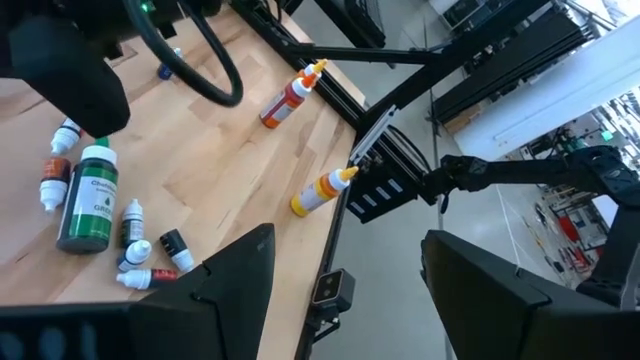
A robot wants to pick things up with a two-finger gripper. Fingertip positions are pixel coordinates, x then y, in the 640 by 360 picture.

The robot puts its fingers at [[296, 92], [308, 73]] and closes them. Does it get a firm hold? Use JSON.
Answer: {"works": false, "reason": "too_narrow"}

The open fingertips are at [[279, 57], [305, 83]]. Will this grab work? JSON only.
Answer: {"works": false, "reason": "finger_hits_object"}

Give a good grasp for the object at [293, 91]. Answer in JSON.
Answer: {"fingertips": [[290, 71], [314, 92]]}

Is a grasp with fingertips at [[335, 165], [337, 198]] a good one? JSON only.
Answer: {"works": true}

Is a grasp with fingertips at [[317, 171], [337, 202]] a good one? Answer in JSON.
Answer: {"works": false, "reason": "misses"}

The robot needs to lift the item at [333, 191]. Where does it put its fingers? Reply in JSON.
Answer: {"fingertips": [[326, 166], [345, 196]]}

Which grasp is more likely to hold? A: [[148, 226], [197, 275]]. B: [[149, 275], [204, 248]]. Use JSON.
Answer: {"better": "A", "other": "blocked"}

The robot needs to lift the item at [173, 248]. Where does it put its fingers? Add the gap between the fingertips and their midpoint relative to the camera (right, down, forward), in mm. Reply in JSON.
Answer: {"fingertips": [[155, 259], [189, 244]], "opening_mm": 38, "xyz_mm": [-151, 68, 326]}

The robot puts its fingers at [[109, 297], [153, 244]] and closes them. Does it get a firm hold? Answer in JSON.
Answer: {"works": true}

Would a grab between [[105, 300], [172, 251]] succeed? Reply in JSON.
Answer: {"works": false, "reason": "slips"}

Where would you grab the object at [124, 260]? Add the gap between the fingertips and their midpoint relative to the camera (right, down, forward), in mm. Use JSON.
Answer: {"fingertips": [[107, 279], [161, 257]], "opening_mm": 49, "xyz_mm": [-168, 75, 289]}

